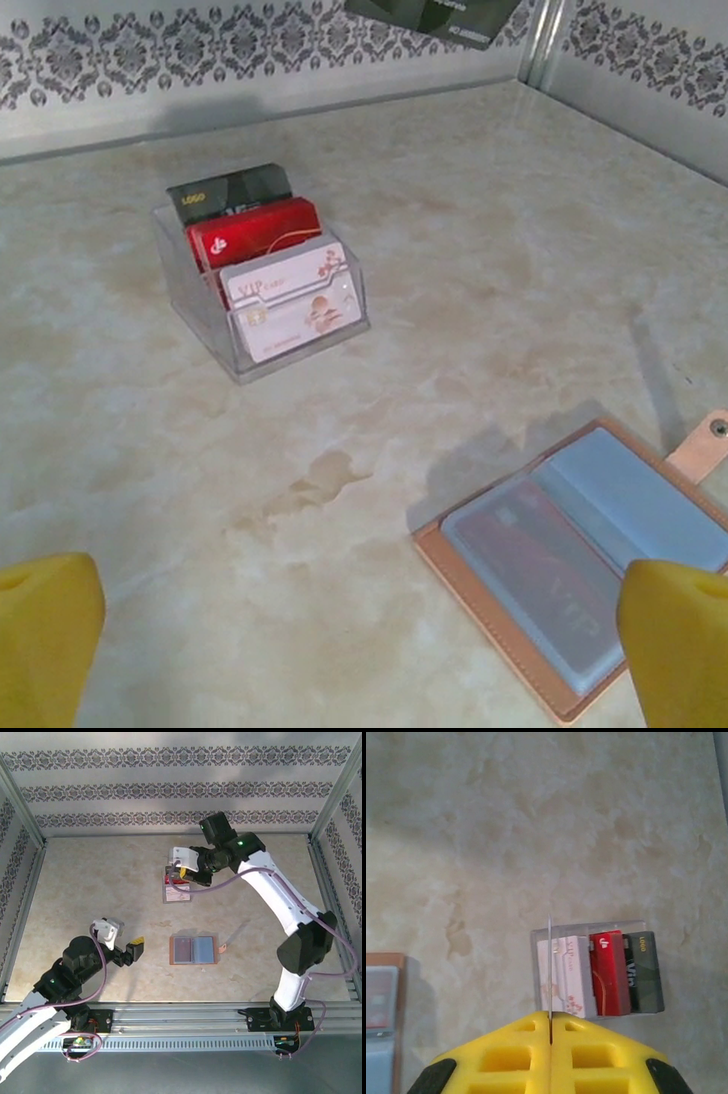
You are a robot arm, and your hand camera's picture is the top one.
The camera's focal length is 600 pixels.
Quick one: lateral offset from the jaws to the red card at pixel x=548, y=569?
3.6 inches right
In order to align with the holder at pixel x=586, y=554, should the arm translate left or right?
Right
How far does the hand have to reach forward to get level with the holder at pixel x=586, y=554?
6.2 inches
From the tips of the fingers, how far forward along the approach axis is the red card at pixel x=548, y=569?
5.9 inches
